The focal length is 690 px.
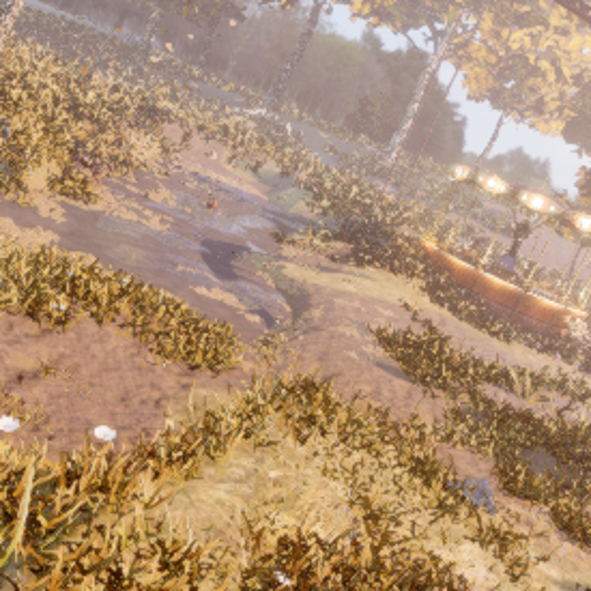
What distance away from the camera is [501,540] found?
358 inches

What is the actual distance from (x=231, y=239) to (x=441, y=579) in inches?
643

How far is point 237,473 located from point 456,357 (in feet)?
38.6

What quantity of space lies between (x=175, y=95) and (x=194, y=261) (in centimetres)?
4364

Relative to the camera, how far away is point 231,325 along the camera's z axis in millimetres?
13778

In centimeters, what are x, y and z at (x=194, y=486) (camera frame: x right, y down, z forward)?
(-97, 177, 680)

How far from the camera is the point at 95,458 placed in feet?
19.6

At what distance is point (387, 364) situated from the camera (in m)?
14.9

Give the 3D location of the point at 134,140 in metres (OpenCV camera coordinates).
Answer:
(-7.95, -7.75, 33.10)

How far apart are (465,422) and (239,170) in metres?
29.9

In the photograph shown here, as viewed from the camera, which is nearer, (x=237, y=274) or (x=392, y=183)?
(x=237, y=274)

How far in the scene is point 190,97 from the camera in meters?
59.6

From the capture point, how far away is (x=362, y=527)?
749 cm

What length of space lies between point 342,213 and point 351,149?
3552 centimetres

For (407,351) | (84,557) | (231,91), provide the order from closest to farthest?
(84,557) < (407,351) < (231,91)

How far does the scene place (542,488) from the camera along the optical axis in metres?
11.8

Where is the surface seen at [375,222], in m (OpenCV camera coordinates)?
(4.36, -4.21, 37.69)

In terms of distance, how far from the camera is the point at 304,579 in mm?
6285

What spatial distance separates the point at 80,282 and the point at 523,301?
22.0 metres

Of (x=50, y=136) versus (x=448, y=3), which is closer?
(x=50, y=136)

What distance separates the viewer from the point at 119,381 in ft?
30.5

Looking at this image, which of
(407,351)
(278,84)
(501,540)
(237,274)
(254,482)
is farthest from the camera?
(278,84)
